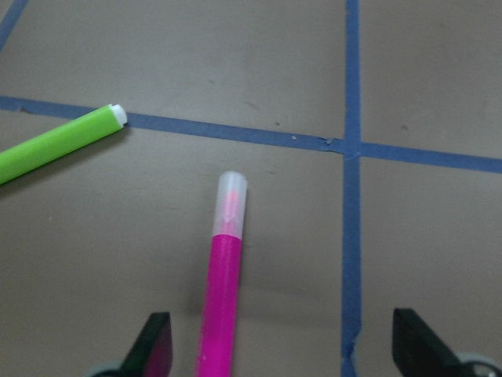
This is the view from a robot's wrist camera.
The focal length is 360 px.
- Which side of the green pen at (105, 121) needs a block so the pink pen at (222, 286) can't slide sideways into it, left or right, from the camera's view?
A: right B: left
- A
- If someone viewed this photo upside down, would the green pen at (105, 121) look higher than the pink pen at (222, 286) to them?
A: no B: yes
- A
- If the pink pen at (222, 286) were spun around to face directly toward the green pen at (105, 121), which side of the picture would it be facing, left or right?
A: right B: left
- B
